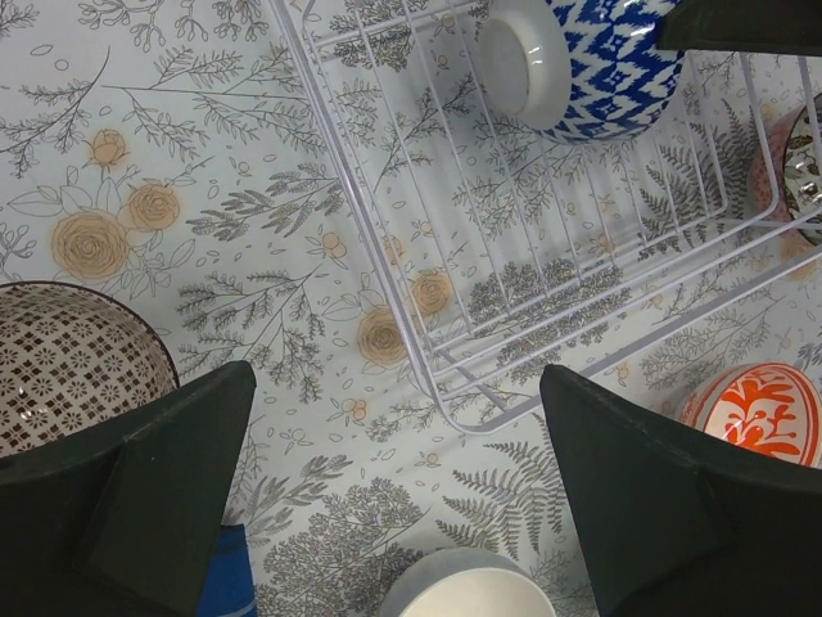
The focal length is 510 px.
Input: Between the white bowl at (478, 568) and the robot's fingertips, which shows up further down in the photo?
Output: The white bowl at (478, 568) is further down in the photo.
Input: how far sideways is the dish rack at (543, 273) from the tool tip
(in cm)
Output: Just about 10.3 centimeters right.
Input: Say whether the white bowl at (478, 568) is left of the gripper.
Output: Nope
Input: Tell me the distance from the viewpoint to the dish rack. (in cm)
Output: Close to 36.2 centimeters.
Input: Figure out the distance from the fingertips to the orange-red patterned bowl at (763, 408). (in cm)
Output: I'd put it at 38.1 centimeters.
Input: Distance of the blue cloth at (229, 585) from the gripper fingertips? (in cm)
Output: The fingertips are 22.5 centimeters from the blue cloth.
